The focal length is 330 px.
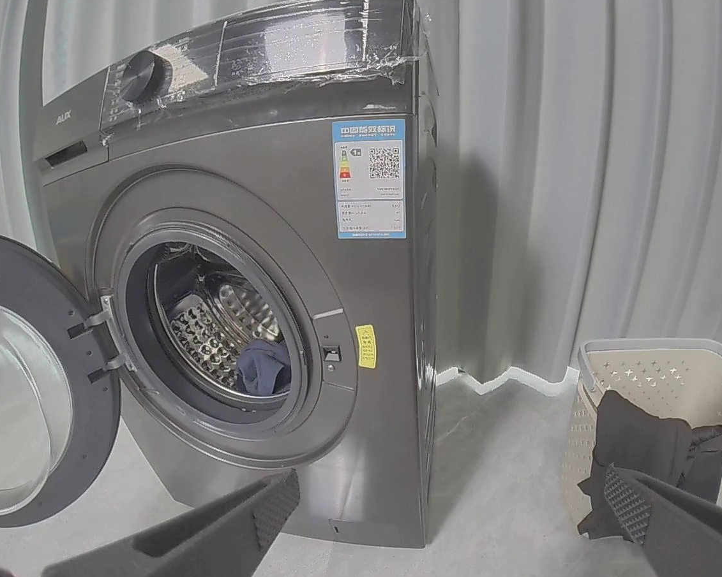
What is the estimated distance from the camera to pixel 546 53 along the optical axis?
2.203ft

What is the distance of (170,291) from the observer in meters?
0.66

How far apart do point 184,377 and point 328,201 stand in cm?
43.4

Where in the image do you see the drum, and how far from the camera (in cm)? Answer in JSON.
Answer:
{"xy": [217, 330], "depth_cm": 73.4}

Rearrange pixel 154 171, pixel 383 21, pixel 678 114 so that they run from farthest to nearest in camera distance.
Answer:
pixel 678 114 → pixel 154 171 → pixel 383 21

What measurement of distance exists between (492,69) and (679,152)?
1.940ft

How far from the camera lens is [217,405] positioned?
0.54 m

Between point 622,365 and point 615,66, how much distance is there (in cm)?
78.2

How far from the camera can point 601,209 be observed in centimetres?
76.0

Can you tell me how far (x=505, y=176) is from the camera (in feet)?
2.44

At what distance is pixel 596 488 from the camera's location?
0.36 metres

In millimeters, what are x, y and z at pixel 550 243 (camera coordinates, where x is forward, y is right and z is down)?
(818, 521, -135)

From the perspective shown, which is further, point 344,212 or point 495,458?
point 495,458

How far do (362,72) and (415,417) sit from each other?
37.6 cm

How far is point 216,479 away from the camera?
569mm

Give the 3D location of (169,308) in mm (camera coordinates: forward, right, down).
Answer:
(656, -393, 35)

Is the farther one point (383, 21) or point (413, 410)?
point (413, 410)

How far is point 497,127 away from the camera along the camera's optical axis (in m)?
0.71
